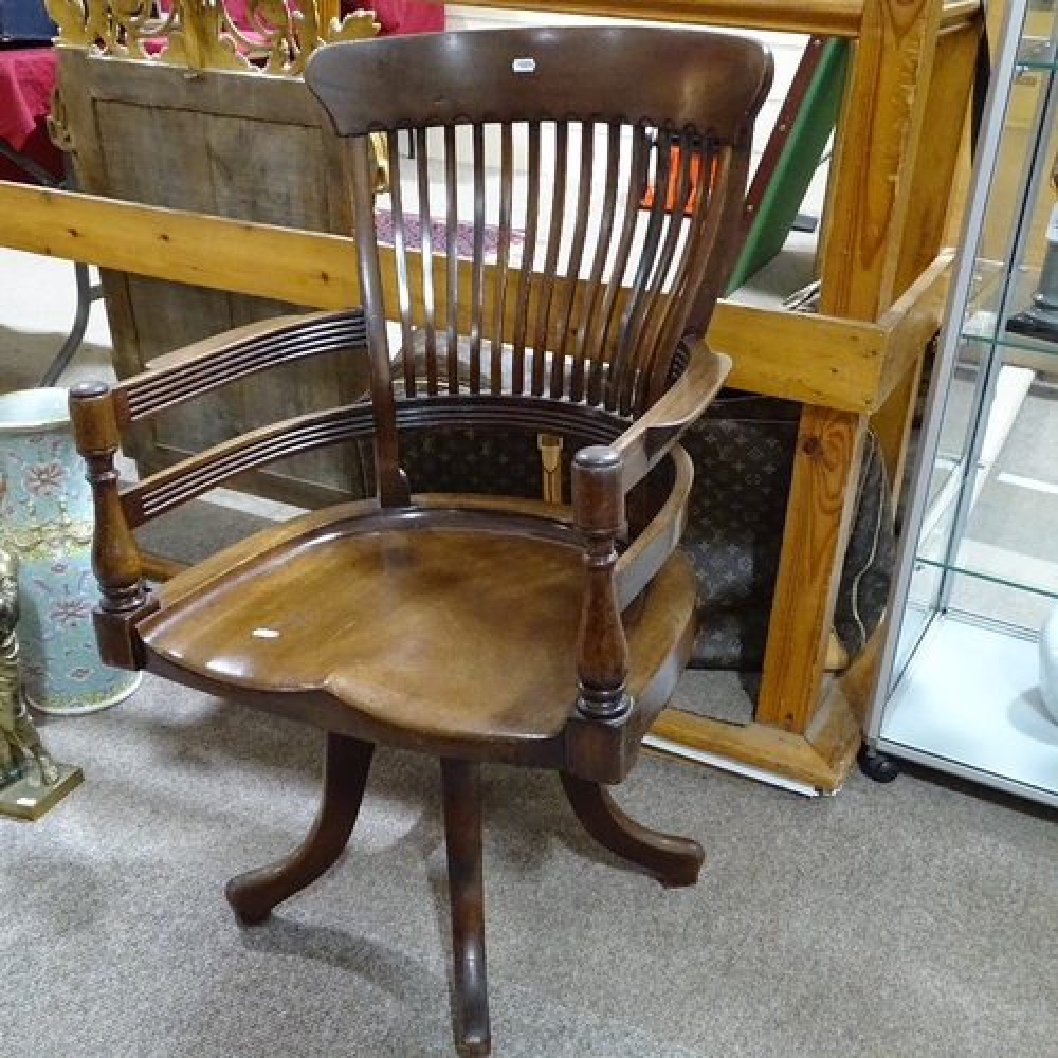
<question>Width of the chair backrest at (538, 216) greater than 0.3 m?</question>
<answer>Yes</answer>
<question>Depth comparison between the curved chair arm at (671, 411) and the chair backrest at (538, 216): which is farther?</question>
<answer>The chair backrest</answer>
<question>Say the depth of the splayed chair leg at (318, 841).</question>
<answer>2.25 m</answer>
